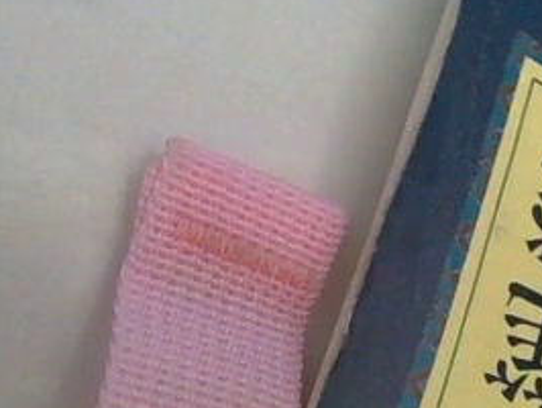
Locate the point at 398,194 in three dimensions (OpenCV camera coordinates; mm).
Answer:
(15, -1, 96)

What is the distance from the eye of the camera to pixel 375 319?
0.308 ft

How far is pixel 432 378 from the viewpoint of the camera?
9.4cm

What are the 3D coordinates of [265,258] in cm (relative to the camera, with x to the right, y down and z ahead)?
(-0.1, 0.6, 9.4)

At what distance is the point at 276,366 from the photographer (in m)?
0.092

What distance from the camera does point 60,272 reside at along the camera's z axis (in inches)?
3.55

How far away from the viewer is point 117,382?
8.6 cm

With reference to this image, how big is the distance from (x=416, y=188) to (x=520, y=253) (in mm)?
16

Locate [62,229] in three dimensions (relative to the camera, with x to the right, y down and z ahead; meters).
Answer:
(-0.024, 0.003, 0.091)

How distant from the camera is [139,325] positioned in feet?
0.291

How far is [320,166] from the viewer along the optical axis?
0.104 m

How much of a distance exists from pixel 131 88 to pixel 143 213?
0.015 metres

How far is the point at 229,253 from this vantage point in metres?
0.093

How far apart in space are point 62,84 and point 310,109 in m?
0.031

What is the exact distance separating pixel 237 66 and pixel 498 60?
3.3 cm

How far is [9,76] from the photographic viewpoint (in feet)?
0.296

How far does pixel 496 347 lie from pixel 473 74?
1.33 inches
